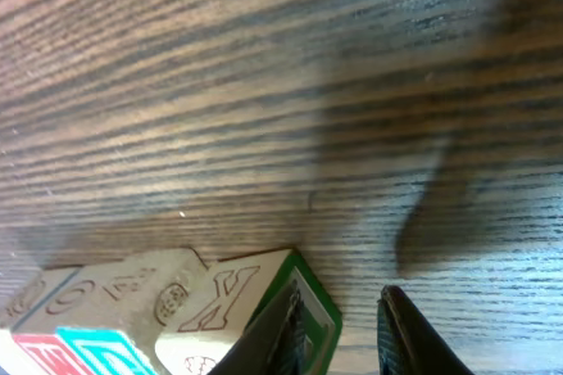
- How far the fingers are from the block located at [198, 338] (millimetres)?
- 33 mm
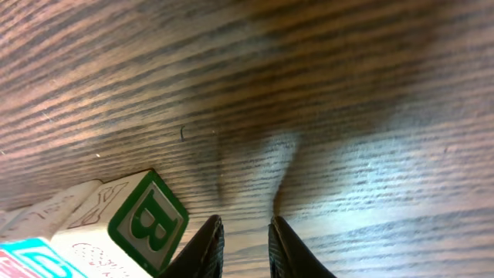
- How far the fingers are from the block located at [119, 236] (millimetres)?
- 43 mm
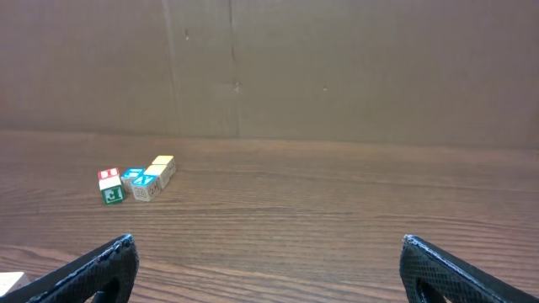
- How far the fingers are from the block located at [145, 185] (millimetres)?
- 376 mm
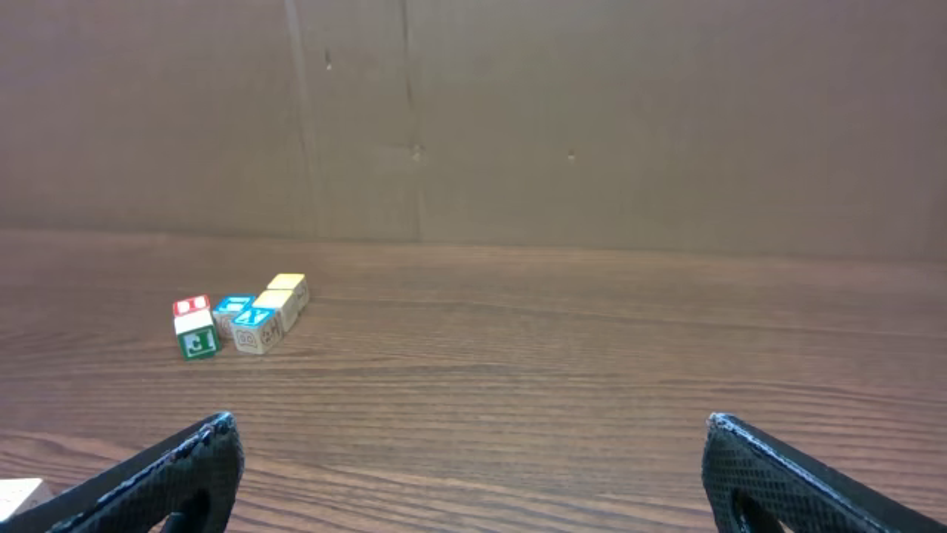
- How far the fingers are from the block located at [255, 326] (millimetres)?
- 376 mm
